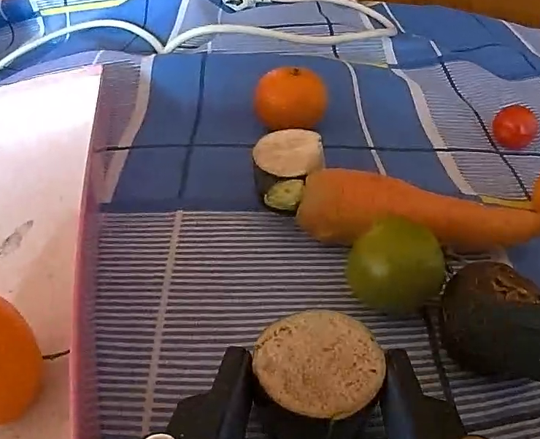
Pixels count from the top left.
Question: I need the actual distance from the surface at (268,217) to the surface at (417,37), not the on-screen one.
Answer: Straight line: 242 mm.

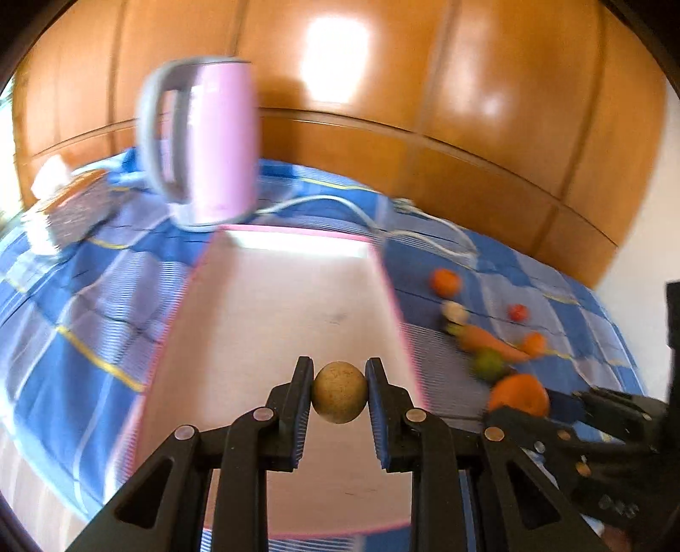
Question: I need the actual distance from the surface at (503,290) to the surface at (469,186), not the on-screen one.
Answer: Straight line: 238 mm.

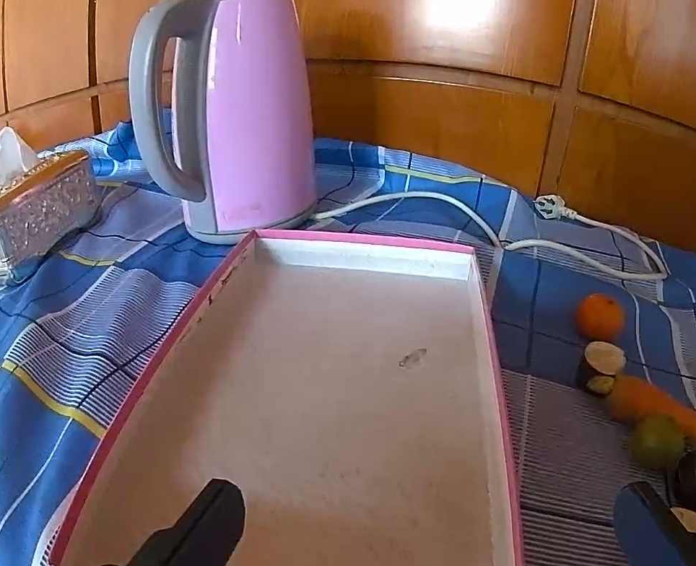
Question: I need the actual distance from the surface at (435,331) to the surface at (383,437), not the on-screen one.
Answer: Straight line: 99 mm.

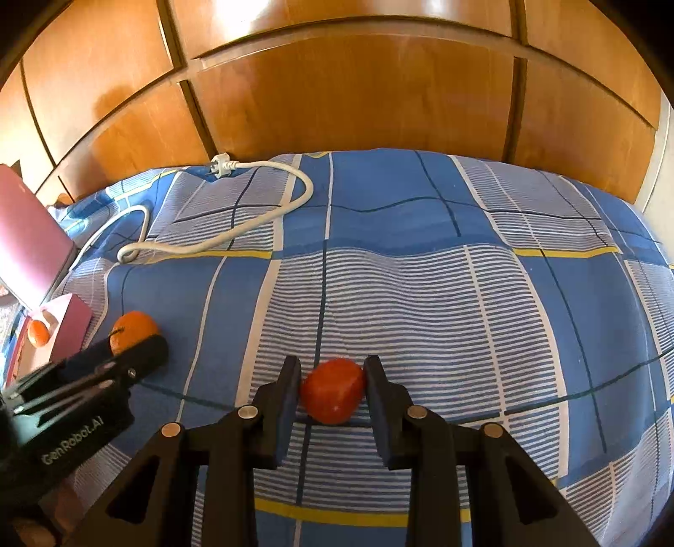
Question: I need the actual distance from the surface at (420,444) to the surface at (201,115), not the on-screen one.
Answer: Straight line: 368 mm.

